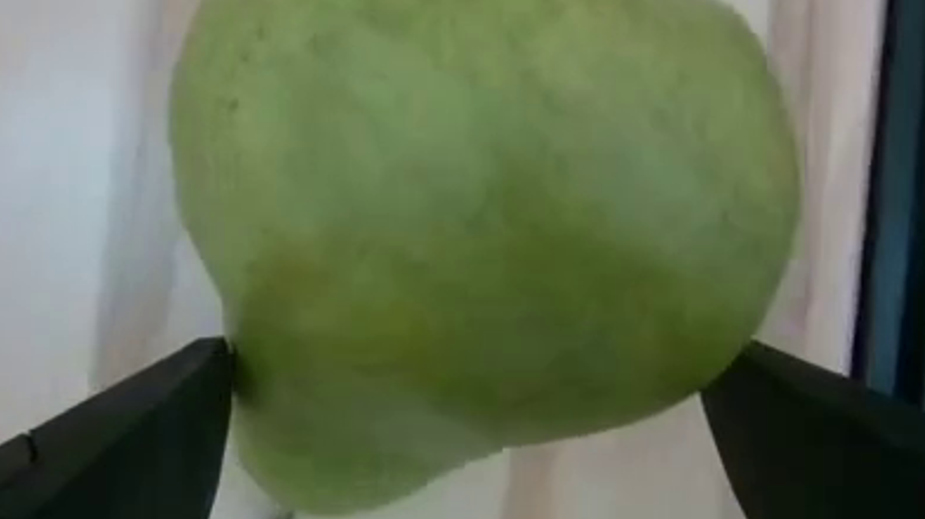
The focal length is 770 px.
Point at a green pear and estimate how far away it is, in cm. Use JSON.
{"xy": [487, 194], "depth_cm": 7.6}
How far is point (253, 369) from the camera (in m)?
0.103
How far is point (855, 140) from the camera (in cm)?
15.1
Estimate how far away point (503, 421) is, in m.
0.088
